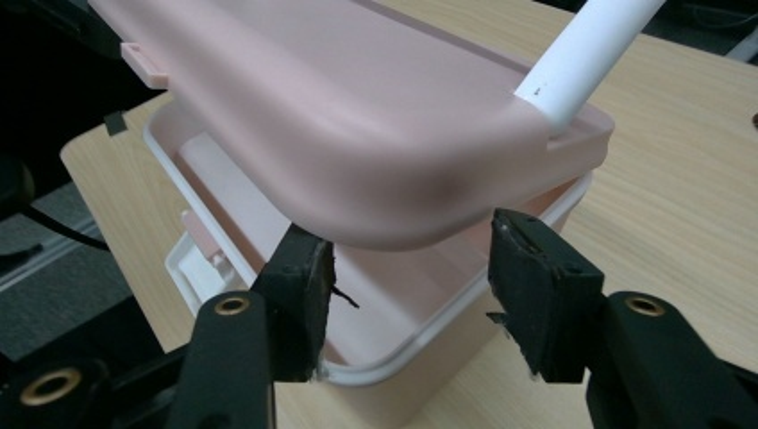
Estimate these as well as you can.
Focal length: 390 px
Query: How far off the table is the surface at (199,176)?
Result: The surface at (199,176) is 10.9 centimetres above the table.
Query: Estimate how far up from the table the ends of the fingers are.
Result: To bring its tips level with the table, the hand must descend 17.3 centimetres.
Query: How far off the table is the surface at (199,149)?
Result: Measured up from the table, the surface at (199,149) is at 10.9 centimetres.
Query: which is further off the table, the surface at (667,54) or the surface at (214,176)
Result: Of the surface at (667,54) and the surface at (214,176), the surface at (214,176) is higher.
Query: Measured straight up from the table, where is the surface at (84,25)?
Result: Measured up from the table, the surface at (84,25) is at 19.2 centimetres.
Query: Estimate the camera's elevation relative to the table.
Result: The lens's height over the table is 26.6 centimetres.
